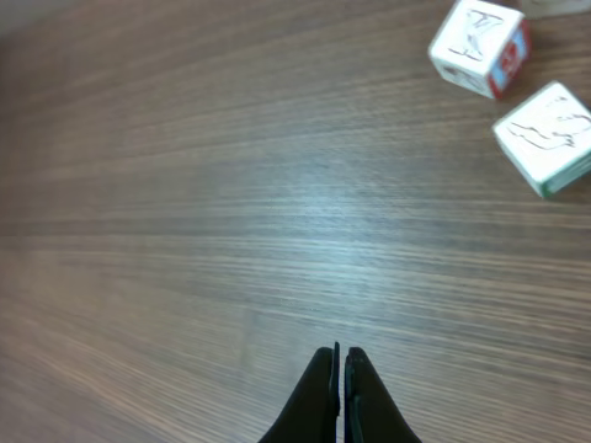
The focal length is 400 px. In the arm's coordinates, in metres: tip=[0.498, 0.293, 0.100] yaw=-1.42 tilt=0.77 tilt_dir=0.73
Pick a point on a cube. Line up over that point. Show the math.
Cube: at (554, 137)
Spot straight below the gripper: (450, 332)
Gap right in the picture: about 0.051 m
Gap up in the picture: about 0.076 m
Picture right, in the arm's axes = (cos(yaw), sin(yaw)) = (cos(-1.42), sin(-1.42)) = (0.150, -0.989)
Picture up, in the arm's axes = (-sin(yaw), cos(yaw)) = (0.989, 0.150)
Move = gap right * picture right + gap up * picture up = 0.051 * (0.150, -0.989) + 0.076 * (0.989, 0.150) = (0.083, -0.039) m
Target = tip + move = (0.498, 0.293) + (0.083, -0.039) = (0.581, 0.254) m
Length of the move = sqrt(0.083^2 + (-0.039)^2) = 0.092 m
Lined up already (within 0.02 m)? 0.092 >= 0.02, so no
